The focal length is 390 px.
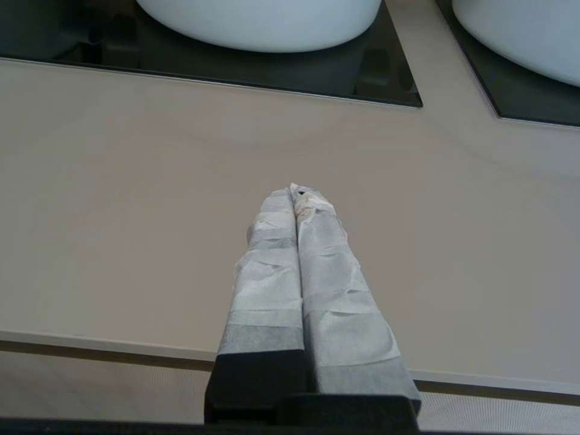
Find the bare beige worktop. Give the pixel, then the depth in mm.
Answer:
(55, 199), 290 mm

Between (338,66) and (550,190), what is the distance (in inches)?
9.83

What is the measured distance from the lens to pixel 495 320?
0.901 ft

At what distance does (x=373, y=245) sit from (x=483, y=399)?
0.394ft

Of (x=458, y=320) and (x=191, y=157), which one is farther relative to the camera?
(x=191, y=157)

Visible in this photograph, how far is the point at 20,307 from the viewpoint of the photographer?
0.770 feet

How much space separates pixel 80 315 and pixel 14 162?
16.0 centimetres

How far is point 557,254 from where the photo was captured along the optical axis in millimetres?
319

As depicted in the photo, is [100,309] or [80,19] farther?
[80,19]

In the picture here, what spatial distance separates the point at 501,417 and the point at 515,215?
16.3 cm

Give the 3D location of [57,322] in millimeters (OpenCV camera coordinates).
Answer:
(-145, 66, 232)

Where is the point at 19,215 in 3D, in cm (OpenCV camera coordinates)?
(-20.3, -0.1, 27.6)

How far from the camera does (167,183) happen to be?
314 millimetres

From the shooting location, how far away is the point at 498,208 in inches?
13.48

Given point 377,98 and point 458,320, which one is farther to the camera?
point 377,98

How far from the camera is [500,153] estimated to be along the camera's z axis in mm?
391

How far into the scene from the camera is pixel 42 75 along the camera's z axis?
383mm

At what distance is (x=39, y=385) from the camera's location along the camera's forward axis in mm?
236
